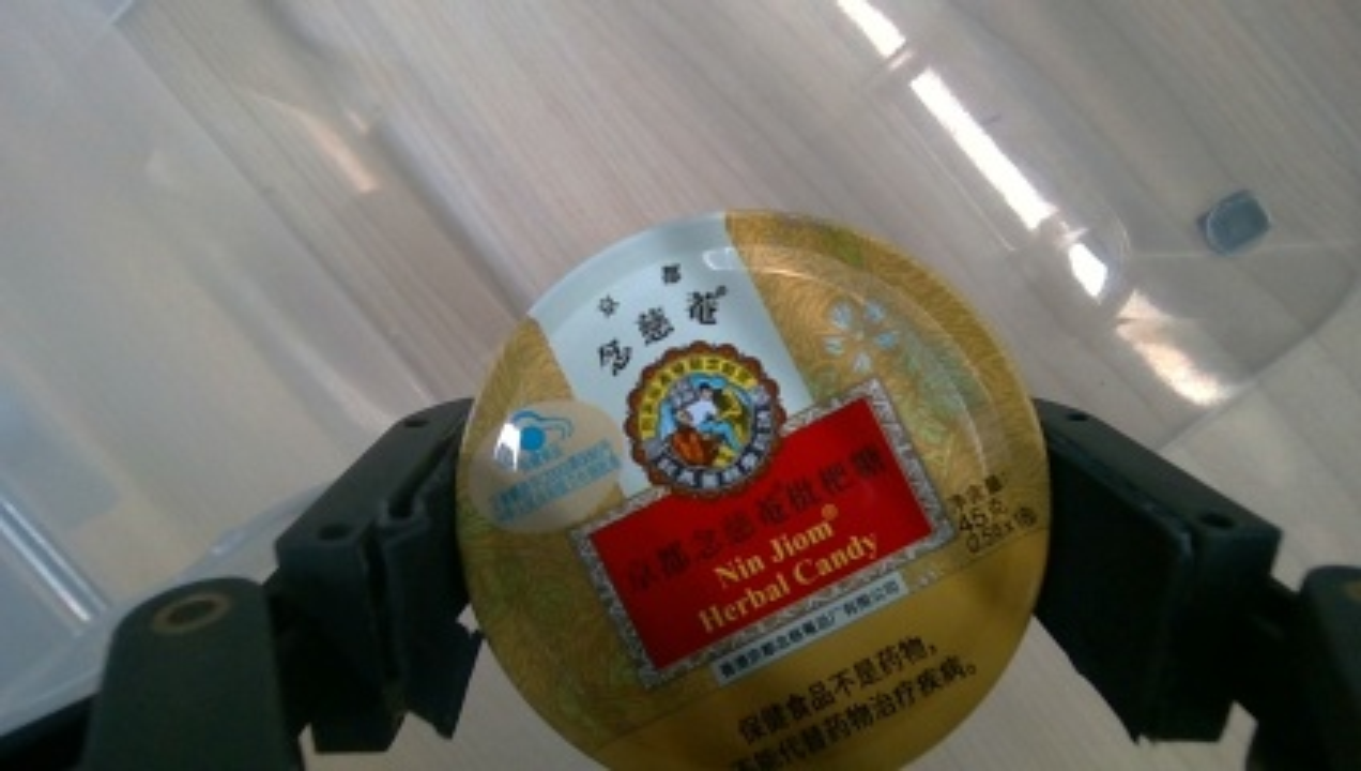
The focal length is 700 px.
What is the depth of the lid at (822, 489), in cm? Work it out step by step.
True size ≈ 6.5 cm
Edges: (460, 489), (1048, 489)
Size in the image = 1048 - 460 = 588 px
Distance from the camera = focal length · true size / size in the image = 700 · 6.5 / 588 = 7.7 cm
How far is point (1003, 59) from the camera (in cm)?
13.8
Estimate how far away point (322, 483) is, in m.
0.156
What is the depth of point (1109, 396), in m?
0.142
